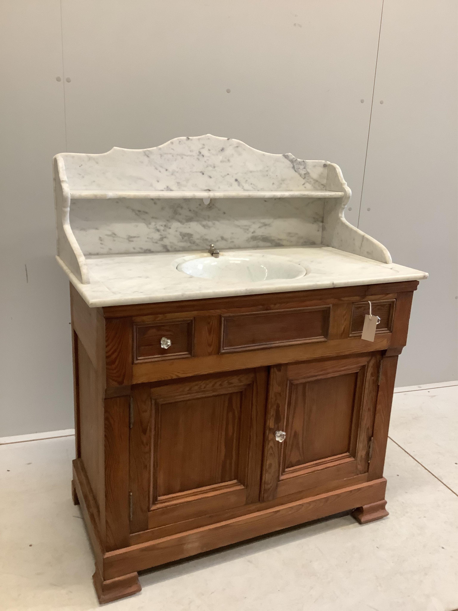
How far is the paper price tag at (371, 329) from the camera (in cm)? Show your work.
Edges: (372, 315), (368, 340)
True span: about 7.6 cm
Span in pixels = sqrt((372 - 368)^2 + (340 - 315)^2) = 25 px
Focal length: about 510 px
Distance from the camera = focal length * true span / span in pixels = 510 * 7.6 / 25 = 155.0 cm
